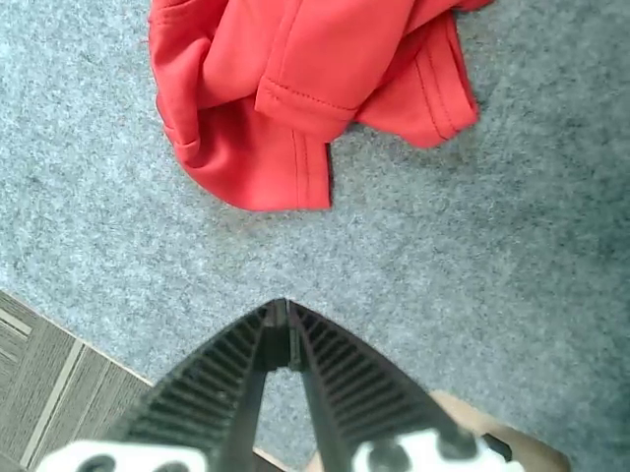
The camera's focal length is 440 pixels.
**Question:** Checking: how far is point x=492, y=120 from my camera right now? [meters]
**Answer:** 0.226 meters.

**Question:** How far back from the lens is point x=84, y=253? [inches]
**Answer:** 10.9 inches.

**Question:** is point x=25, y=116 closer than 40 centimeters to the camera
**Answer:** Yes.

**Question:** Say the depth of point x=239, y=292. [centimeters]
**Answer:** 26.2 centimeters.

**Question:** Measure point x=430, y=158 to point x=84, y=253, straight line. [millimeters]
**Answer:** 214 millimeters.

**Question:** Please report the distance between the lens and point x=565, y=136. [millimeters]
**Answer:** 220 millimeters.

